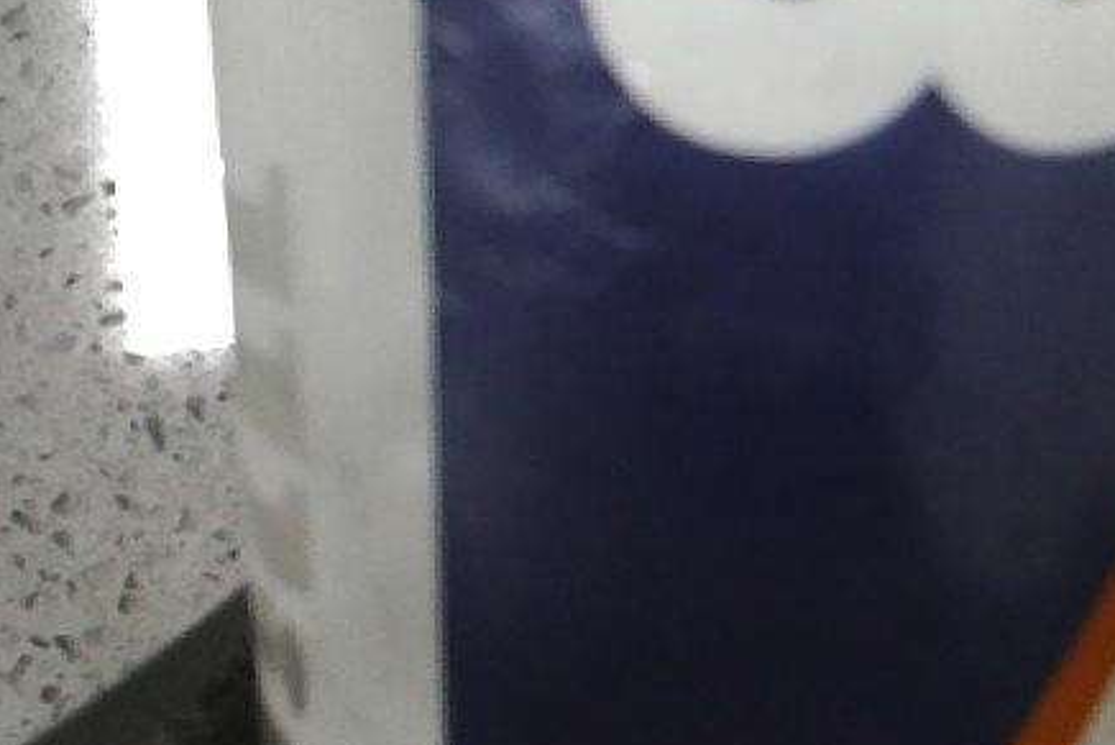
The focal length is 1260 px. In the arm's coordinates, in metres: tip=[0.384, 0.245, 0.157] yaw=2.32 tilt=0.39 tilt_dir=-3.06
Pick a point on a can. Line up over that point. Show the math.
Can: at (776, 93)
Where the gripper would land: (758, 608)
Gap right in the image ~ -0.011 m
Gap up in the image ~ 0.043 m
Image right, in the arm's axes = (cos(yaw), sin(yaw)) = (cos(2.32), sin(2.32)) = (-0.681, 0.732)
Image up, in the arm's axes = (-sin(yaw), cos(yaw)) = (-0.732, -0.681)
Move = gap right * image right + gap up * image up = -0.011 * (-0.681, 0.732) + 0.043 * (-0.732, -0.681) = (-0.024, -0.037) m
Goal = tip + move = (0.384, 0.245) + (-0.024, -0.037) = (0.360, 0.208) m
Length of the move = sqrt((-0.024)**2 + (-0.037)**2) = 0.044 m
Lined up before moving (within 0.02 m)? 0.044 >= 0.02, so no
